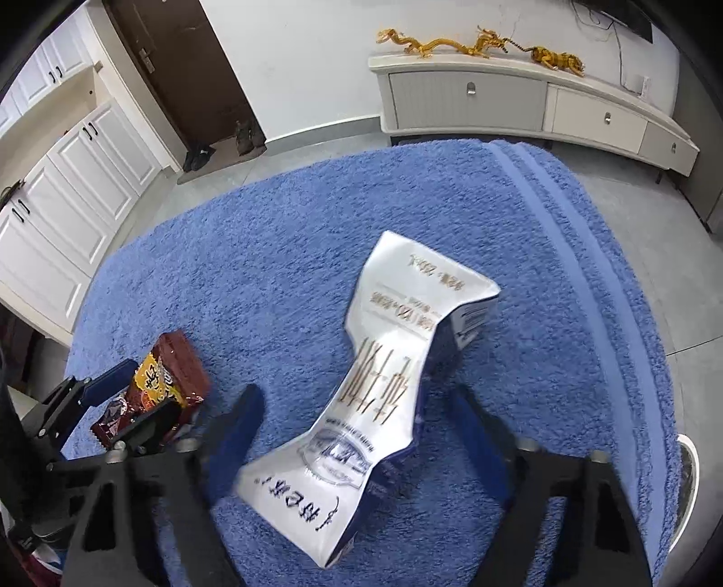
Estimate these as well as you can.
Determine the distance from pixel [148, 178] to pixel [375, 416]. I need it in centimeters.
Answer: 236.1 centimeters.
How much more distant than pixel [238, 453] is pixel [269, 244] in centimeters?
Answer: 10.6 centimeters.
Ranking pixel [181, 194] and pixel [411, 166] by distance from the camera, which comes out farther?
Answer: Pixel [181, 194].
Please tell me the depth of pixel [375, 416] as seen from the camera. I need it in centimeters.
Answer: 9.1 centimeters.
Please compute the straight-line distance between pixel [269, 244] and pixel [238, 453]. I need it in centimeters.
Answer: 14.6 centimeters.
